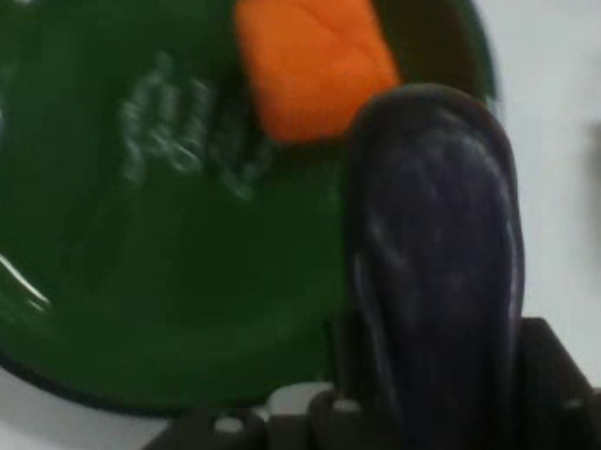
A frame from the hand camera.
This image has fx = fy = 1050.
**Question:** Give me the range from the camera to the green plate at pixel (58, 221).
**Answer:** 39.5 centimeters.

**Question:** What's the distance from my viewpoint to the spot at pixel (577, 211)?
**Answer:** 39.8 centimeters.

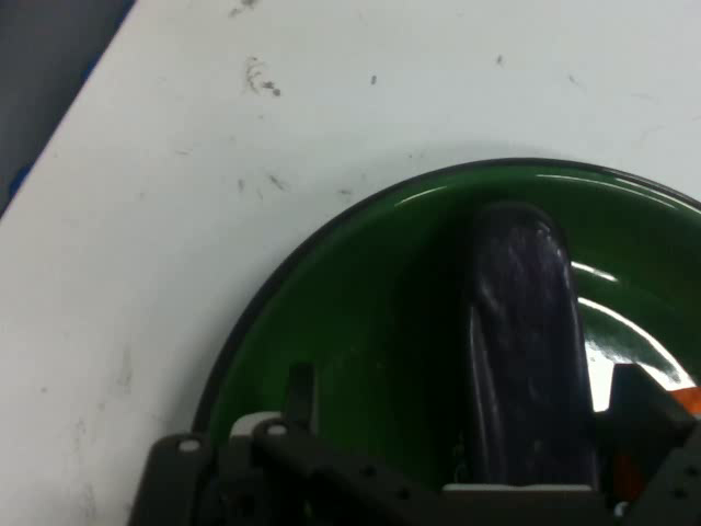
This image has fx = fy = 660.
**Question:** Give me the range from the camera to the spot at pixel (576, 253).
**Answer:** 24.5 centimeters.

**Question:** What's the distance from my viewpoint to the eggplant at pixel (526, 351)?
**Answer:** 19.4 centimeters.

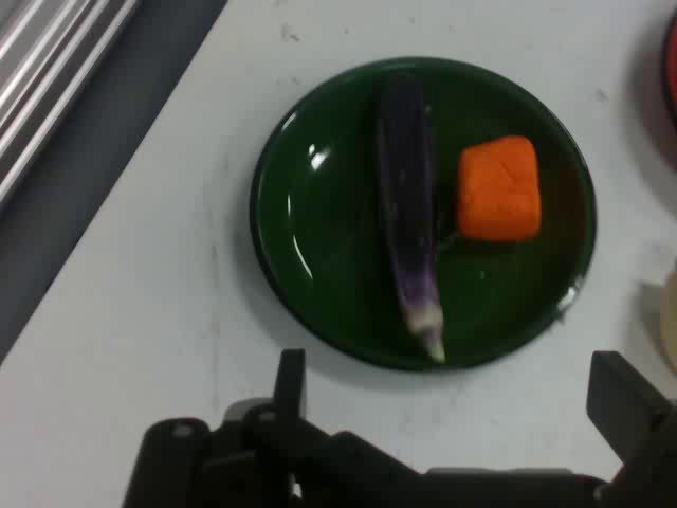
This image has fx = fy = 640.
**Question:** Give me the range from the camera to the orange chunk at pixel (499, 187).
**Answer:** 39.2 centimeters.

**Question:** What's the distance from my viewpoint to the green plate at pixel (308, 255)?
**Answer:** 42.7 centimeters.

